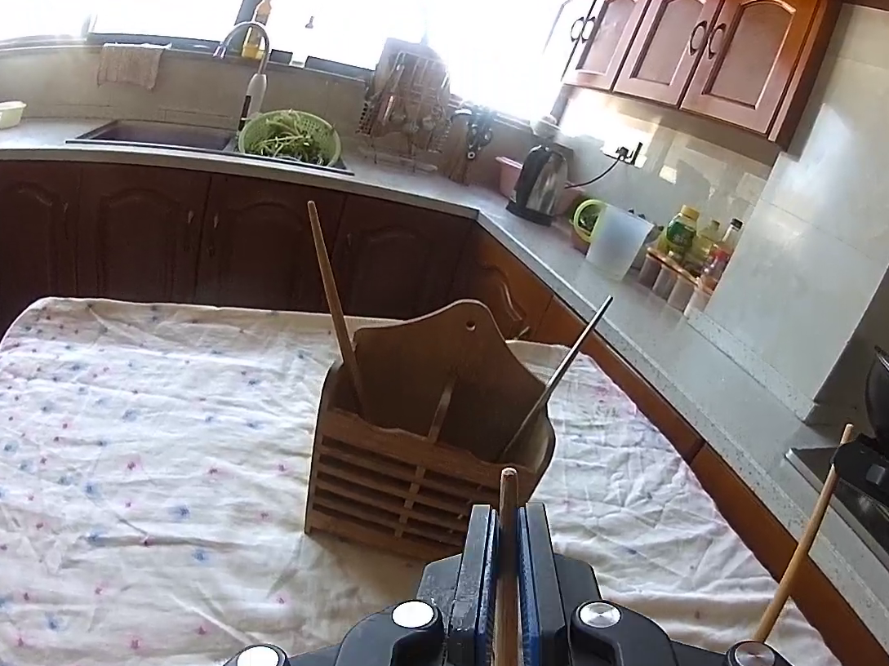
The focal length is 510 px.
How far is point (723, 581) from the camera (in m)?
0.460
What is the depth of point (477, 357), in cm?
34.7
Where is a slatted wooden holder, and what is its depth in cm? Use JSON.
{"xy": [401, 479], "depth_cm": 32.0}
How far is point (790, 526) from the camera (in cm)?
54.0
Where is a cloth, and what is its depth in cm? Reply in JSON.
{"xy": [115, 530], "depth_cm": 26.6}
